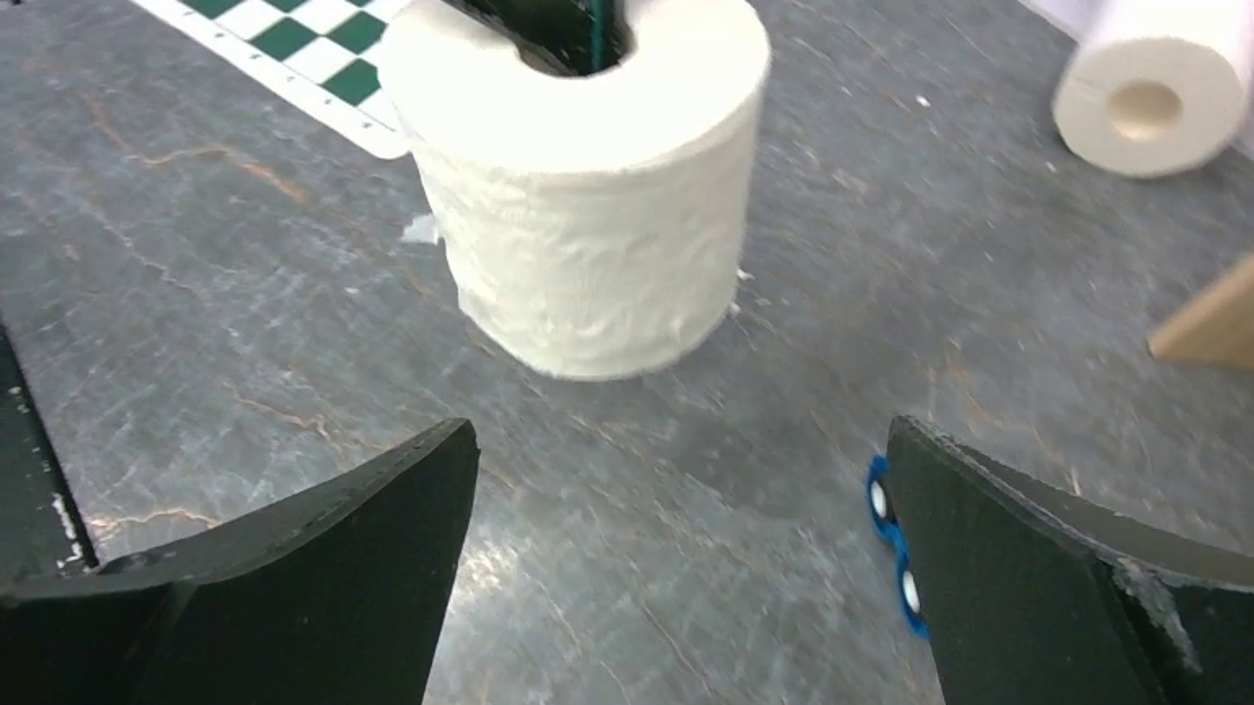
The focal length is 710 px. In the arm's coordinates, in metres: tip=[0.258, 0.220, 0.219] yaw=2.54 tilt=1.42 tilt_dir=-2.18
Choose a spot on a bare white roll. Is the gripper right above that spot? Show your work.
Bare white roll: at (1155, 93)
Going straight down, the gripper lands at: (662, 612)
Error right in the picture ≈ 0.294 m
Error up in the picture ≈ 0.293 m
Picture right, in the arm's axes = (cos(yaw), sin(yaw)) = (cos(2.54), sin(2.54)) = (-0.824, 0.566)
Picture up, in the arm's axes = (-sin(yaw), cos(yaw)) = (-0.566, -0.824)
Move = error right × picture right + error up × picture up = 0.294 × (-0.824, 0.566) + 0.293 × (-0.566, -0.824) = (-0.408, -0.075) m
Goal = tip + move = (0.258, 0.220) + (-0.408, -0.075) = (-0.150, 0.145) m
Distance to move = √((-0.408)² + (-0.075)²) = 0.415 m
Lined up (within 0.02 m)? 0.415 ≥ 0.02, so no
